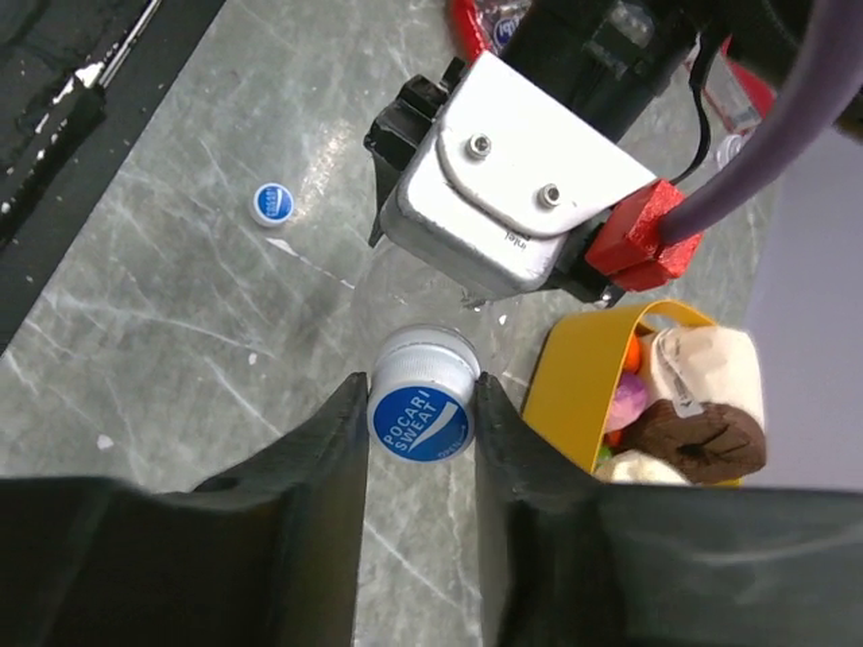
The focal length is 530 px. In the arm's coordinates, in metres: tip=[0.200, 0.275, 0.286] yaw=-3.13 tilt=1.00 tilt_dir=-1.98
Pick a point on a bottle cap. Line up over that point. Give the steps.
Bottle cap: at (421, 396)
Where the gripper would land: (422, 386)
Offset right in the picture ≈ -0.010 m
Offset up in the picture ≈ 0.000 m
Picture right, in the arm's axes = (cos(yaw), sin(yaw)) = (cos(-3.13), sin(-3.13)) = (-1.000, -0.012)
Picture up, in the arm's axes = (-sin(yaw), cos(yaw)) = (0.012, -1.000)
Move = offset right × picture right + offset up × picture up = -0.010 × (-1.000, -0.012) + 0.000 × (0.012, -1.000) = (0.010, 0.000) m
New position = tip + move = (0.200, 0.275) + (0.010, 0.000) = (0.210, 0.275) m
Length of the move = √(0.010² + 0.000²) = 0.010 m
Lined up before the move (within 0.02 m)? 0.010 < 0.02, so yes
